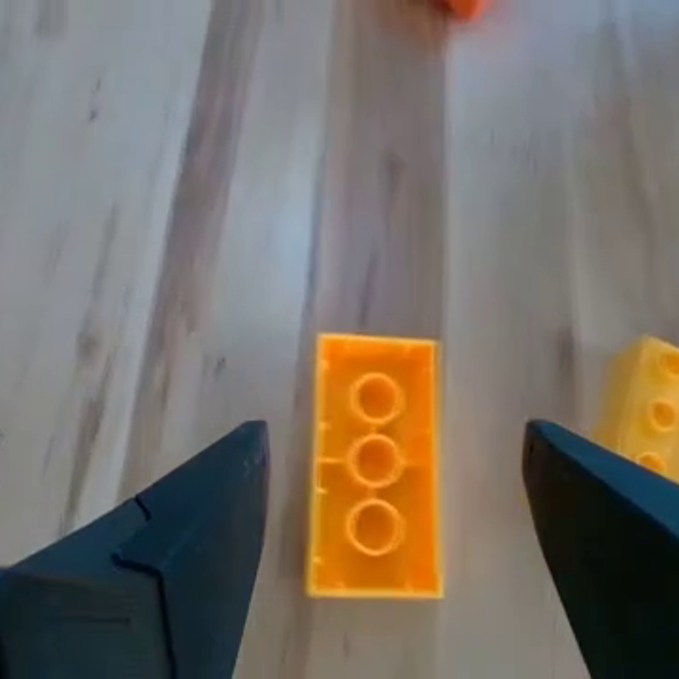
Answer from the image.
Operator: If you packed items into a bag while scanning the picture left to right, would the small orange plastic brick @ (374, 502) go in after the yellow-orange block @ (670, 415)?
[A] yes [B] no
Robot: B
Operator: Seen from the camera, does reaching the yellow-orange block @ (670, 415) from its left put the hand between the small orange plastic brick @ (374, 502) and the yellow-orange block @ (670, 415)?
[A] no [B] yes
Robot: B
